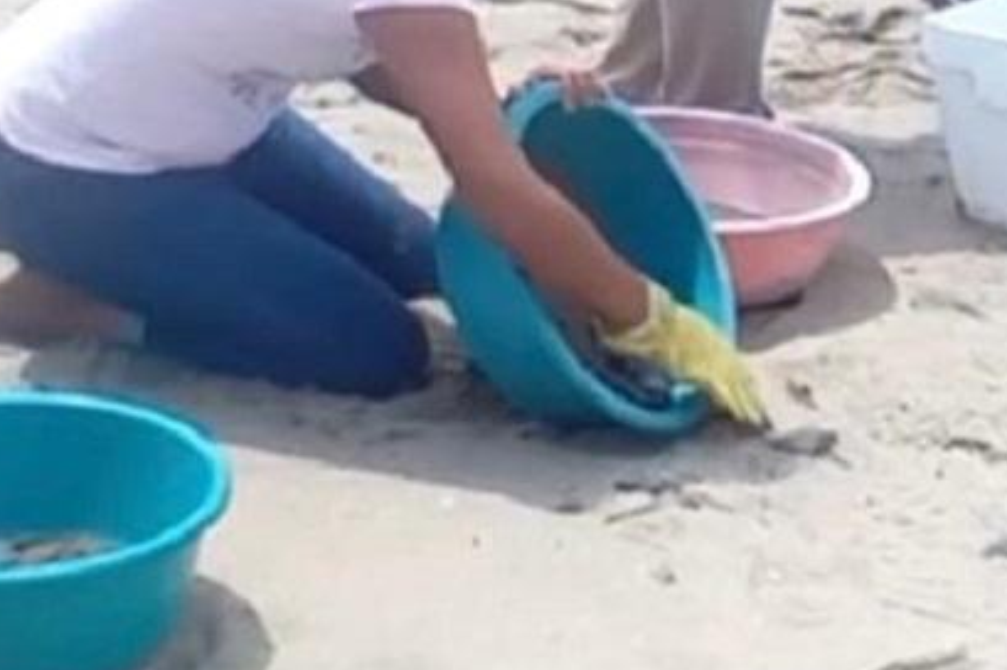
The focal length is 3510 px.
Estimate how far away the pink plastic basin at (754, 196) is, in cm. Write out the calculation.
Opposite edges: (680, 107), (783, 304)
Actual size ≈ 31.8 cm
Size in pixels = √((783 − 680)² + (304 − 107)²) = 222 px
Distance = focal length × actual size ÷ size in pixels = 3510 × 31.8 ÷ 222 = 502.8 cm
